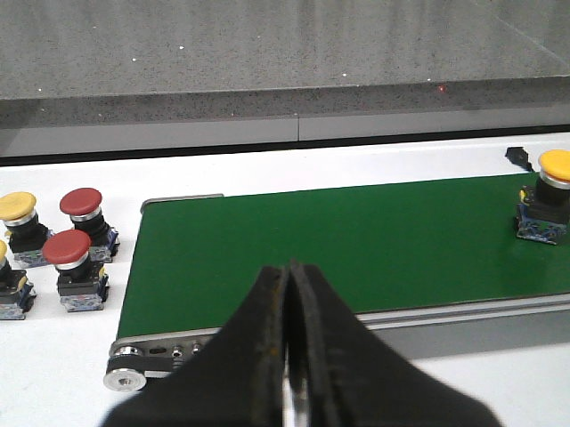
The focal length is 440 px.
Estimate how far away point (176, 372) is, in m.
0.067
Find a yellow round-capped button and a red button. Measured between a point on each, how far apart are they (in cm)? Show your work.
Yellow round-capped button: pixel (16, 205), depth ≈ 41.1 cm
Red button: pixel (80, 202), depth ≈ 41.4 cm
Gap in the image plane ≈ 5.8 cm
Depth gap = 41.4 - 41.1 = 0.3 cm
Straight-line distance = √(gap in the image plane² + depth gap²) = √(5.8² + 0.3²) = 5.8 cm
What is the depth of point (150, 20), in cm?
76.4
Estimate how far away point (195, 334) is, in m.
0.310
